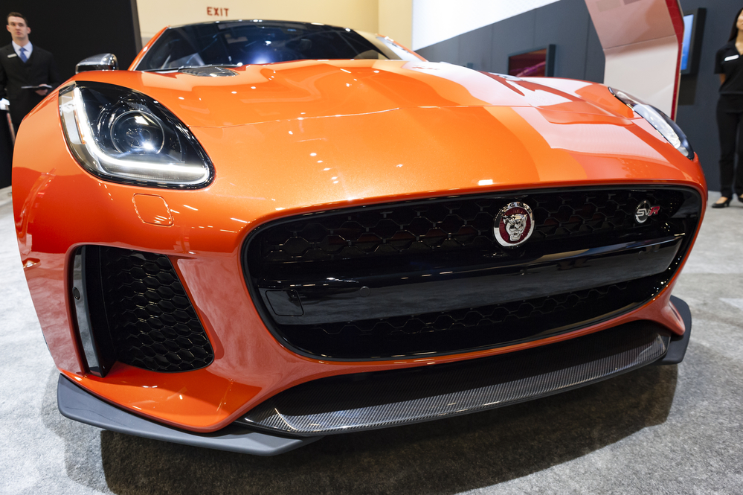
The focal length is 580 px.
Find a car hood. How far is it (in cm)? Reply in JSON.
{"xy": [401, 132], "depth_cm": 133.8}
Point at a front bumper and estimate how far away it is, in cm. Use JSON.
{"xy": [405, 390], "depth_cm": 133.7}
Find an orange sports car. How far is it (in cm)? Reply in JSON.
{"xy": [341, 234], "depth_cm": 125.8}
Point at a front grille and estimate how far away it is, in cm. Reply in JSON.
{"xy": [462, 269], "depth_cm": 127.0}
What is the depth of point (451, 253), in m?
1.30
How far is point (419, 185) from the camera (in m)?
1.19
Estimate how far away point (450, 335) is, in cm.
140.4
